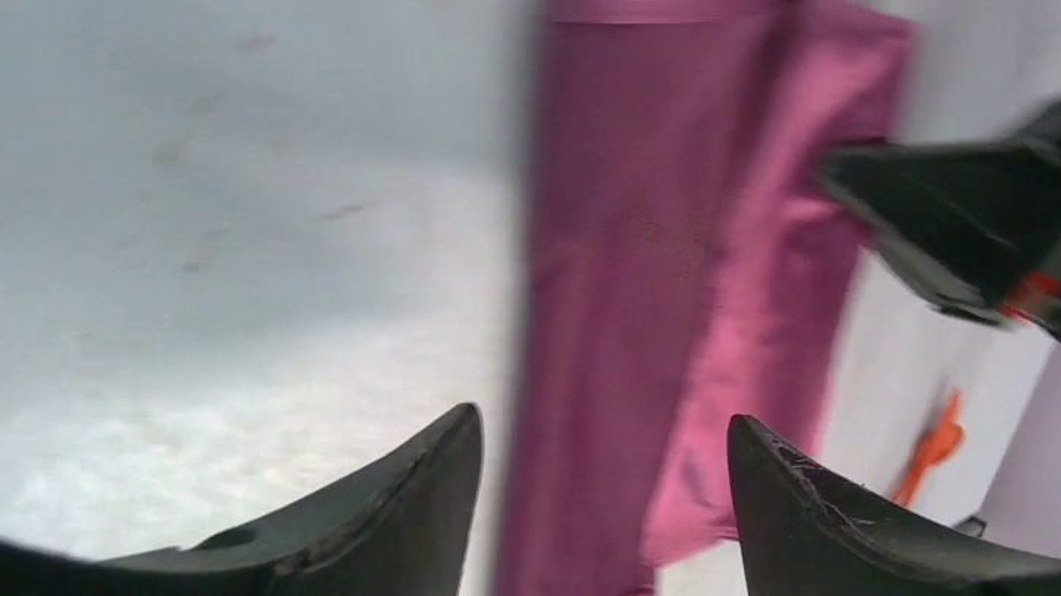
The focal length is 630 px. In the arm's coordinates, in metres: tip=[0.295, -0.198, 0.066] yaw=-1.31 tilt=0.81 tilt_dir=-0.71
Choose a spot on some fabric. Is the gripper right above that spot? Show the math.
Fabric: at (696, 251)
Going straight down, the gripper lands at: (486, 352)
Gap right in the image ≈ 0.082 m
Gap up in the image ≈ 0.015 m
Image right, in the arm's axes = (cos(yaw), sin(yaw)) = (cos(-1.31), sin(-1.31)) = (0.258, -0.966)
Image up, in the arm's axes = (-sin(yaw), cos(yaw)) = (0.966, 0.258)
Move = gap right * image right + gap up * image up = 0.082 * (0.258, -0.966) + 0.015 * (0.966, 0.258) = (0.036, -0.075) m
Target = tip + move = (0.295, -0.198) + (0.036, -0.075) = (0.331, -0.273) m
Distance to move = sqrt(0.036^2 + (-0.075)^2) = 0.083 m
Lined up (within 0.02 m)? 0.083 >= 0.02, so no
